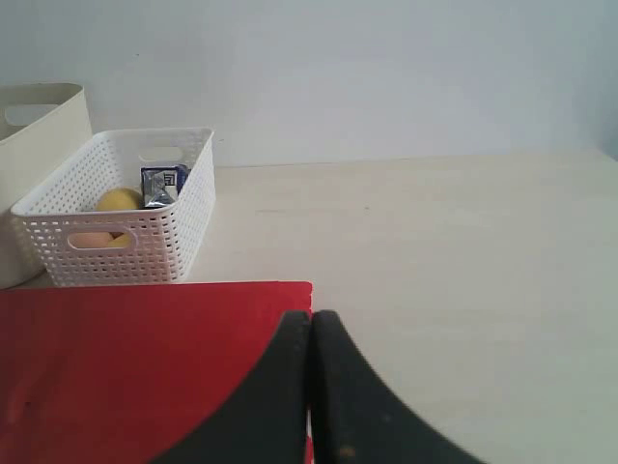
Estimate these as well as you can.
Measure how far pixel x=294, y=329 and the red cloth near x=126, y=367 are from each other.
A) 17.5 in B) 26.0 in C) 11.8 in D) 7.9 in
C) 11.8 in
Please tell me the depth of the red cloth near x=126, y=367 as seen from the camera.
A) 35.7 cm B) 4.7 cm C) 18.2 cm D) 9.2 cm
A) 35.7 cm
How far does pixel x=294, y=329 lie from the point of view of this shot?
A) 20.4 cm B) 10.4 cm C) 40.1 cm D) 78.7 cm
B) 10.4 cm
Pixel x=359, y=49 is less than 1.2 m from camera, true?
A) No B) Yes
B) Yes
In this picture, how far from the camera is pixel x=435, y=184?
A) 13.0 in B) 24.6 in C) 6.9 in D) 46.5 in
B) 24.6 in
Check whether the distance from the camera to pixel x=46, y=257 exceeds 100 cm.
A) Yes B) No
B) No
